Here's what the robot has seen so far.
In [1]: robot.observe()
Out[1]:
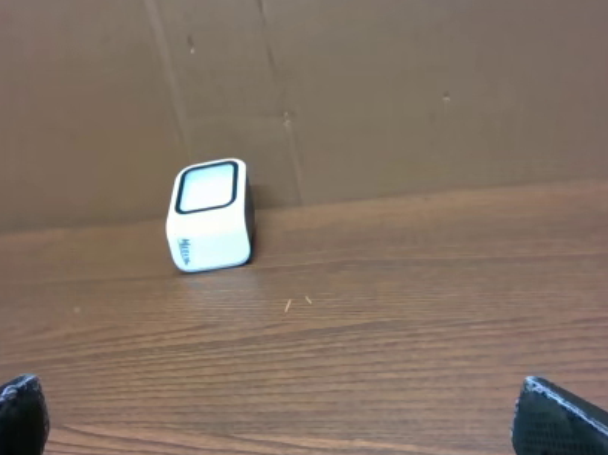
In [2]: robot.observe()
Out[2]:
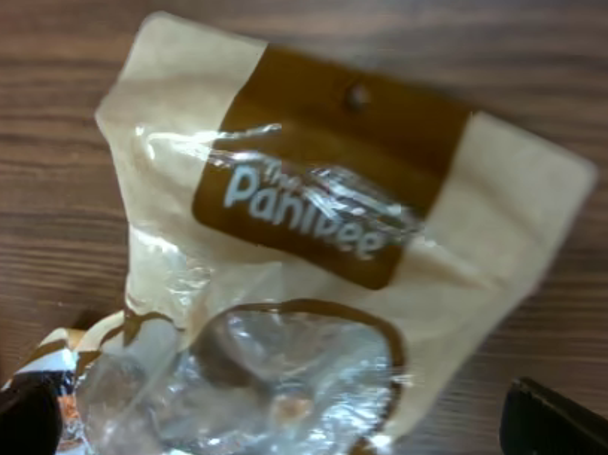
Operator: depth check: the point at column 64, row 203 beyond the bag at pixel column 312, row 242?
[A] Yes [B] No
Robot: [A] Yes
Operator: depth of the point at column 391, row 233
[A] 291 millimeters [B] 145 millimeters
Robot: [B] 145 millimeters
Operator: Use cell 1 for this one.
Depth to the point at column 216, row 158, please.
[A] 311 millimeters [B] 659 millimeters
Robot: [B] 659 millimeters
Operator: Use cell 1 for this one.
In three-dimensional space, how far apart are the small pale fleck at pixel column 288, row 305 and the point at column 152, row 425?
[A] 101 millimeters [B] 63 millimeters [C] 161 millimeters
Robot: [C] 161 millimeters
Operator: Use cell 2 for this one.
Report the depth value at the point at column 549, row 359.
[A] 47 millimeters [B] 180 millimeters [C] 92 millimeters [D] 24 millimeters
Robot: [B] 180 millimeters
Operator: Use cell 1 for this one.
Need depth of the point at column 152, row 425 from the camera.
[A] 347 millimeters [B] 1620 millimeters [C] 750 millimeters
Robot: [A] 347 millimeters
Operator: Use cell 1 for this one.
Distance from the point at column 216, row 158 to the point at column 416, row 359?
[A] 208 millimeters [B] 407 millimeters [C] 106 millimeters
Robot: [B] 407 millimeters
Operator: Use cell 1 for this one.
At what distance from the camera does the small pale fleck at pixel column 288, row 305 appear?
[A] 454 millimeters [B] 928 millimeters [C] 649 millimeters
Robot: [A] 454 millimeters
